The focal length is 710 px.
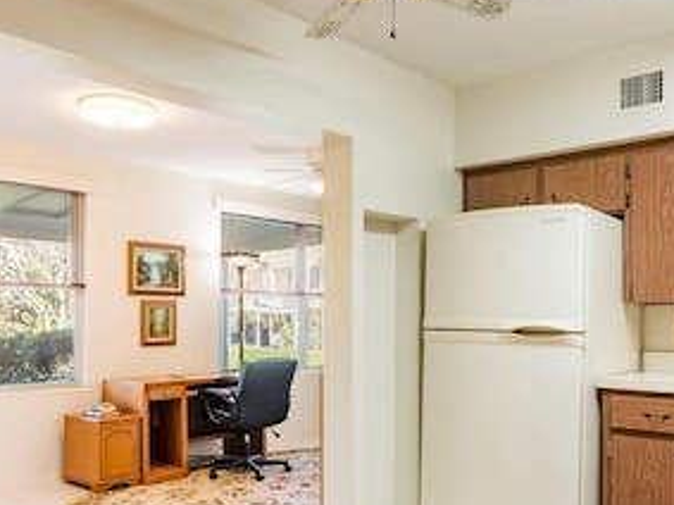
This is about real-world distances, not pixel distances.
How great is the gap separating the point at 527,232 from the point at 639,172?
2.20ft

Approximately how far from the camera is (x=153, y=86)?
2.69 meters

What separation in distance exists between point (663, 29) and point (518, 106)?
2.59 ft

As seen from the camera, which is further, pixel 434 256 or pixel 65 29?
pixel 434 256

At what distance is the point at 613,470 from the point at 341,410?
1.27 metres

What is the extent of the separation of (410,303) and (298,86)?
1279 millimetres

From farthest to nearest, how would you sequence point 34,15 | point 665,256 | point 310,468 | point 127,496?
point 310,468 > point 127,496 > point 665,256 > point 34,15

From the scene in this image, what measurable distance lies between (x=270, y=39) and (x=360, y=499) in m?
2.14

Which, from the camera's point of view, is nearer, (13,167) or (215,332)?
(13,167)

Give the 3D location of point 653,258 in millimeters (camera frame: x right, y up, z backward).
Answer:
(1514, -36, -3327)

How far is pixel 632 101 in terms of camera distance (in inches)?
133

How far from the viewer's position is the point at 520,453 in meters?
3.16

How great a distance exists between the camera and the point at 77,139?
5.00 meters

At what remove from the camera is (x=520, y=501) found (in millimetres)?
3142

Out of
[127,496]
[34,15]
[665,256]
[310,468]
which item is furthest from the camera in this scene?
[310,468]

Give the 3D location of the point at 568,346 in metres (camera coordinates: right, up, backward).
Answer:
(1.03, -0.42, -3.08)

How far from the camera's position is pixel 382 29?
10.8ft

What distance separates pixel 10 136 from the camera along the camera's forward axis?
495 cm

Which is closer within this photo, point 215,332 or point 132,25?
point 132,25

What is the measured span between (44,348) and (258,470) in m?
1.82

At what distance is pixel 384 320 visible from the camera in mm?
3634

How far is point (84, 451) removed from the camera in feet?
16.1

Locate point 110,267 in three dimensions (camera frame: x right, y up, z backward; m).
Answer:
(-1.73, -0.14, -5.50)
